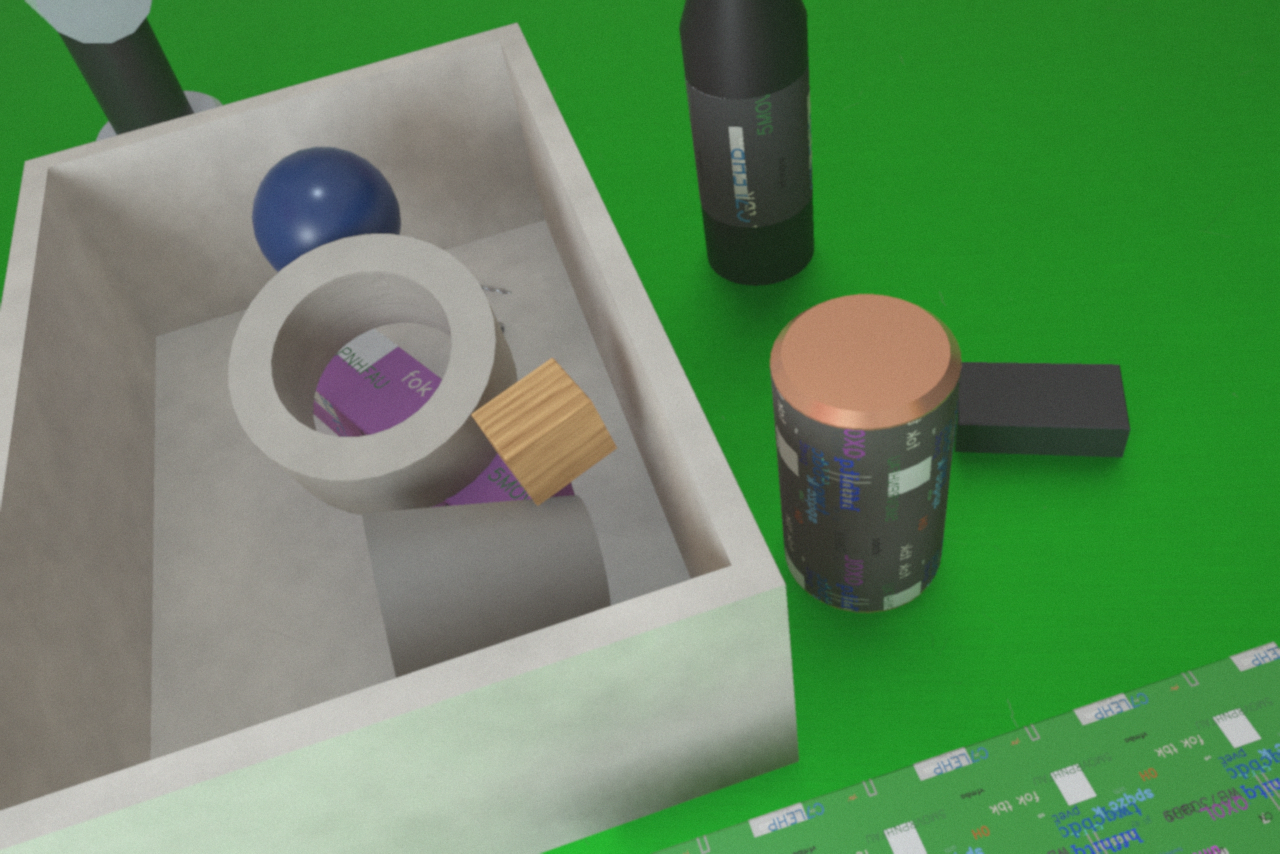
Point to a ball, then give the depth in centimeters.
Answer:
(320,203), 48.3 centimeters

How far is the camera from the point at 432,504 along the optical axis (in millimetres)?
477

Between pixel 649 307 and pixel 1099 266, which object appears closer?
pixel 649 307

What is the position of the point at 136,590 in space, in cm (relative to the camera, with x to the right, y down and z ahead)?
(-22.5, 7.3, 49.6)

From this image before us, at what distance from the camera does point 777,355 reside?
394 mm

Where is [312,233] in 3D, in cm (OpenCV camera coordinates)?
(-14.3, -8.5, 48.5)

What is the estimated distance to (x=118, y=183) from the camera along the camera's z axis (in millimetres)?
570

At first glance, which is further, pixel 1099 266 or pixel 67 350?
pixel 1099 266

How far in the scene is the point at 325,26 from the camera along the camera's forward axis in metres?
0.876

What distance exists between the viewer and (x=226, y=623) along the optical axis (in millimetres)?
496

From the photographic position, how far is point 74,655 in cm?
41.9

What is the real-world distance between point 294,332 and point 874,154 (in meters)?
0.366

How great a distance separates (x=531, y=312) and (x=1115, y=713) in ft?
1.193

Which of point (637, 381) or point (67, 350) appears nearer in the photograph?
point (637, 381)

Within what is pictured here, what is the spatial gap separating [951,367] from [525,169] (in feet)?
1.094

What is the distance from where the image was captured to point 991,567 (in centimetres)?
46.3

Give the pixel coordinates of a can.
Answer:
(864, 448)

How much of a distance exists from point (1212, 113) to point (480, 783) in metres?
0.564

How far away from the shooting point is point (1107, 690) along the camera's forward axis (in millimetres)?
420
